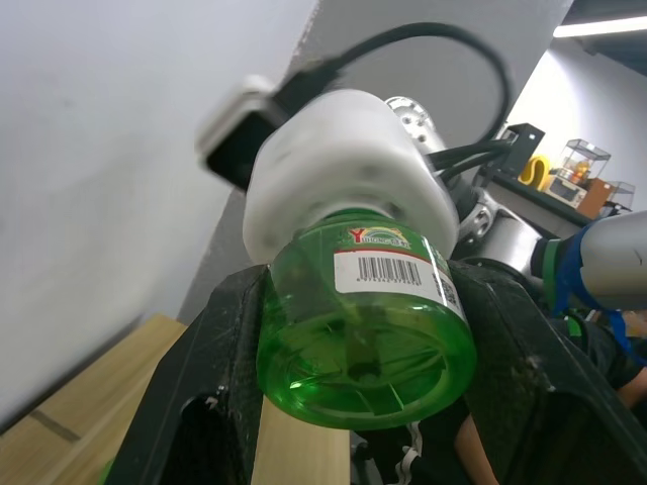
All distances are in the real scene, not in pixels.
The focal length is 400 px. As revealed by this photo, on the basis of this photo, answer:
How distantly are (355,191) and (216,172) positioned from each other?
0.348 ft

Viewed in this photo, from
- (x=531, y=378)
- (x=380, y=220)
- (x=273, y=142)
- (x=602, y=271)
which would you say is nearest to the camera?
(x=531, y=378)

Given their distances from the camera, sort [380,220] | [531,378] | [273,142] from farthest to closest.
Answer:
[273,142], [380,220], [531,378]

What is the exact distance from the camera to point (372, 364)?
74mm

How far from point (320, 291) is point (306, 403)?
27 mm

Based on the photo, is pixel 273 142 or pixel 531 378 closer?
pixel 531 378

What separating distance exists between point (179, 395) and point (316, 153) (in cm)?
6.2

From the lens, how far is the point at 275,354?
0.071 meters

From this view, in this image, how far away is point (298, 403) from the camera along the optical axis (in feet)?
0.263

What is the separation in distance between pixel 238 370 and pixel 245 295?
1.7 cm

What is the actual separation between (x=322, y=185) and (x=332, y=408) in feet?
0.167

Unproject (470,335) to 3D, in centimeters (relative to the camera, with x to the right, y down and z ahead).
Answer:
(2.7, 1.7, 7.3)

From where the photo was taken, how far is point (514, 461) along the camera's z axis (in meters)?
0.065

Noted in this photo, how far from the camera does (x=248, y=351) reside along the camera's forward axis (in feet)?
0.226

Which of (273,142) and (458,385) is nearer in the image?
(458,385)

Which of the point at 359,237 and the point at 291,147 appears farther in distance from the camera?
the point at 291,147

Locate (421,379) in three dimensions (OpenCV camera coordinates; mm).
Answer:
(19, 27, 78)

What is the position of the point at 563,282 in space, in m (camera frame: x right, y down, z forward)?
(0.169, 0.029, 0.280)

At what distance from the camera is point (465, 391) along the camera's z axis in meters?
0.082

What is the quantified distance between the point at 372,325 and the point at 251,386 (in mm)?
25

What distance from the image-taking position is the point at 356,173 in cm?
9.7

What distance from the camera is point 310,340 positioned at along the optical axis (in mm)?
69

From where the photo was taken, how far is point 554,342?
0.064 m
